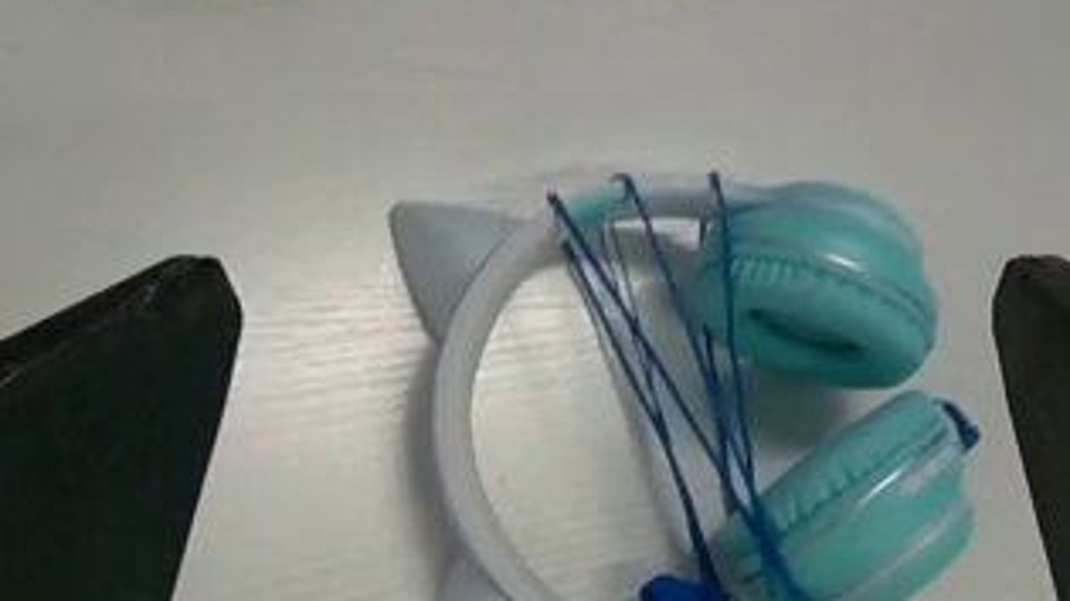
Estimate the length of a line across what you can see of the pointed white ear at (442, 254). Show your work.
Actual size ≈ 3.6 cm
Endpoints: (390, 216), (473, 276)
Apparent size = sqrt((473 - 390)^2 + (276 - 216)^2) = 102 px
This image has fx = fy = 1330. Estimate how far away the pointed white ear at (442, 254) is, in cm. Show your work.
Depth = focal length * actual size / apparent size = 1330 * 3.6 / 102 = 46.9 cm
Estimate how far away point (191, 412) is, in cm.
14.0
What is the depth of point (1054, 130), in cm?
60.8
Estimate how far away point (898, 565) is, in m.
0.423
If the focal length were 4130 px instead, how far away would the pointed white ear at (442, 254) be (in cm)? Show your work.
Depth = focal length * actual size / apparent size = 4130 * 3.6 / 102 = 145.8 cm
